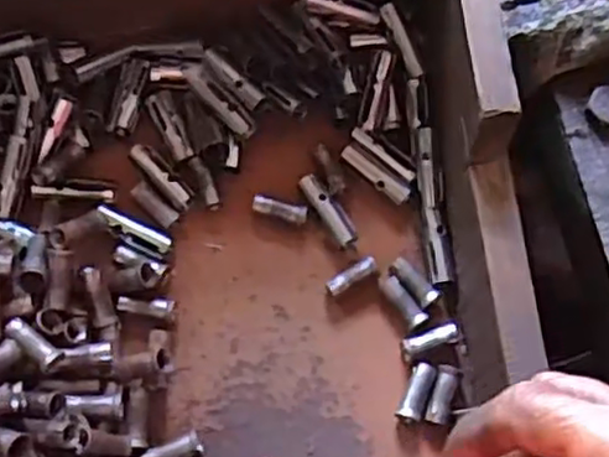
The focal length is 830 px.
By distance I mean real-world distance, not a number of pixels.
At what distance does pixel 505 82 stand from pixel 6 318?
0.218 meters

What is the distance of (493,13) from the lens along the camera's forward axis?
33.0cm

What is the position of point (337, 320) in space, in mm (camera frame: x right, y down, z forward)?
(15, 41, 371)

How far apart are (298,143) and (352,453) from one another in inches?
5.60

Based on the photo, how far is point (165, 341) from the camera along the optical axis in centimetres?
35.7

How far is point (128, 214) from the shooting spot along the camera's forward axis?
0.374 metres

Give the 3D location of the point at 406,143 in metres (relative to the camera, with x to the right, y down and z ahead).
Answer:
(0.048, -0.040, 0.387)

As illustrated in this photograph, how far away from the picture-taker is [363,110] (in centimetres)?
38.6

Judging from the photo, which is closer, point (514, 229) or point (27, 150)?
point (514, 229)

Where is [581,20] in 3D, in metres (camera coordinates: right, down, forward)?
(0.120, -0.090, 0.354)

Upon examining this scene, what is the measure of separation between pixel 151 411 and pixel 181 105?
5.48 inches

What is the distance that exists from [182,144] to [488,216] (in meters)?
0.143

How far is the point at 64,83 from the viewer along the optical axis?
1.262ft

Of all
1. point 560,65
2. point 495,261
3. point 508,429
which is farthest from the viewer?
point 560,65

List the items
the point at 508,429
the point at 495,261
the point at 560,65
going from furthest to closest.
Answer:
the point at 560,65, the point at 495,261, the point at 508,429

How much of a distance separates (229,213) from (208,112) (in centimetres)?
4.7

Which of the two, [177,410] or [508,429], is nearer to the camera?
[508,429]

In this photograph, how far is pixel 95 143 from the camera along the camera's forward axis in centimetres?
38.5

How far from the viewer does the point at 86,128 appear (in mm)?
385

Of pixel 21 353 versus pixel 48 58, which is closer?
pixel 21 353

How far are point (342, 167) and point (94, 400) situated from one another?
15.0 centimetres

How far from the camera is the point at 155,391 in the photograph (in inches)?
13.96

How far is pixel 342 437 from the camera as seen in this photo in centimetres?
35.6
